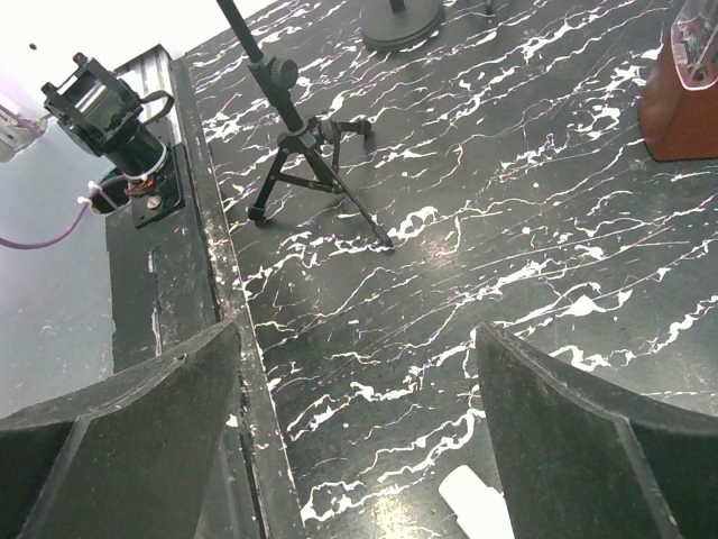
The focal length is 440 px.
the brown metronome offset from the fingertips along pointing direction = 9 in
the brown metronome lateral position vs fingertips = 9 in to the right
